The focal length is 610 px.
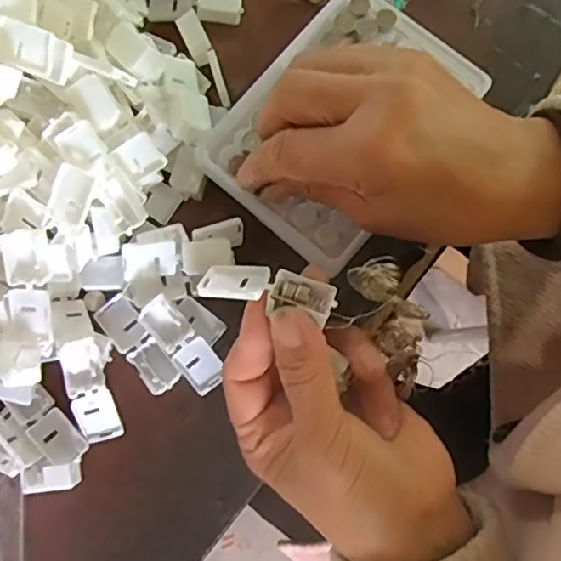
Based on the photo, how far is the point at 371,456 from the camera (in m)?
0.244

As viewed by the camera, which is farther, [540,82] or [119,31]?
[540,82]

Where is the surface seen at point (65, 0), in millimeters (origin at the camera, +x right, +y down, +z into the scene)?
(-107, -139, 302)

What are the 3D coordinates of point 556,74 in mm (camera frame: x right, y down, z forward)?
(158, -118, 353)

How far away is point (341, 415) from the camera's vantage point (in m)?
0.243

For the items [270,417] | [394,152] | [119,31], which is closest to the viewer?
[394,152]

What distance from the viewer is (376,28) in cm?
32.1

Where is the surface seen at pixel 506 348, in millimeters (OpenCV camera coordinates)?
(148, 45, 400)

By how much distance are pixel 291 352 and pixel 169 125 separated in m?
0.144

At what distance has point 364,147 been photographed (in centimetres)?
23.4

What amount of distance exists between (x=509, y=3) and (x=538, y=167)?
160mm

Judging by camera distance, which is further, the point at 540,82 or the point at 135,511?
the point at 540,82

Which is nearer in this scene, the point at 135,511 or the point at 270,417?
the point at 270,417

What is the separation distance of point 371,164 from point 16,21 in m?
0.177

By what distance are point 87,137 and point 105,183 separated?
23 mm

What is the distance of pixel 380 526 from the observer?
0.800 feet

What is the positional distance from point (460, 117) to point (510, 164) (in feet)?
0.096

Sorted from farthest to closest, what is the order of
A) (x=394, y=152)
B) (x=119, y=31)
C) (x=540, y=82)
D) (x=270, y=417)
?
(x=540, y=82), (x=119, y=31), (x=270, y=417), (x=394, y=152)

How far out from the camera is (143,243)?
305 mm

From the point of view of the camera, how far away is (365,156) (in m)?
0.235

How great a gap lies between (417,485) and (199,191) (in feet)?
0.607

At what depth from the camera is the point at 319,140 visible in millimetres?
243

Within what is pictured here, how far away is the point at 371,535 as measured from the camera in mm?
245
